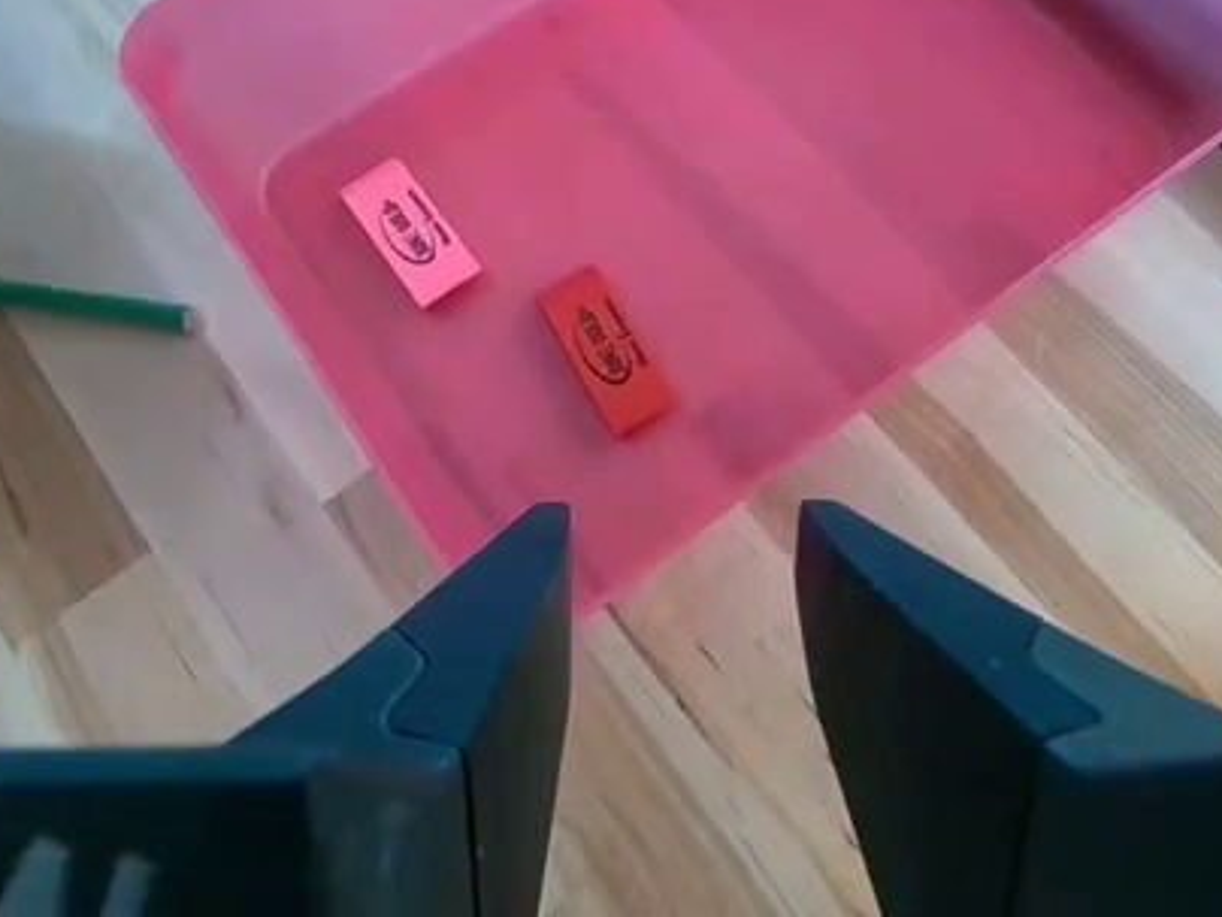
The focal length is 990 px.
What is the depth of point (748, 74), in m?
0.31
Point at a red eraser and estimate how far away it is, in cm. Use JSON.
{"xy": [615, 361], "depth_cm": 27.5}
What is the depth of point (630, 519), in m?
0.27
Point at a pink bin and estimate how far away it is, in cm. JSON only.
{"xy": [775, 68], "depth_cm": 31.3}
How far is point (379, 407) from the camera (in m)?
0.28
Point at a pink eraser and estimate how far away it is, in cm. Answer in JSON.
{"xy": [424, 252], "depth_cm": 28.7}
